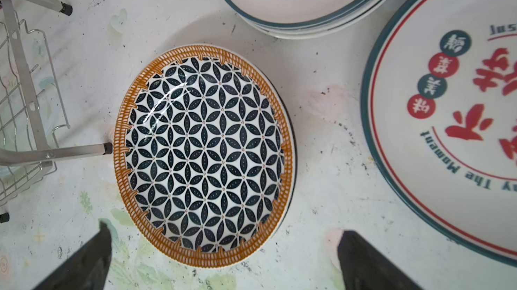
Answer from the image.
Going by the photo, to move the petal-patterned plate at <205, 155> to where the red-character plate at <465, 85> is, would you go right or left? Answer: right
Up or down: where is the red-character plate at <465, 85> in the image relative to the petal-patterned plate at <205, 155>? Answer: up
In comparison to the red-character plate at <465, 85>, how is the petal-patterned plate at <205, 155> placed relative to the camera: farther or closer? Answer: farther
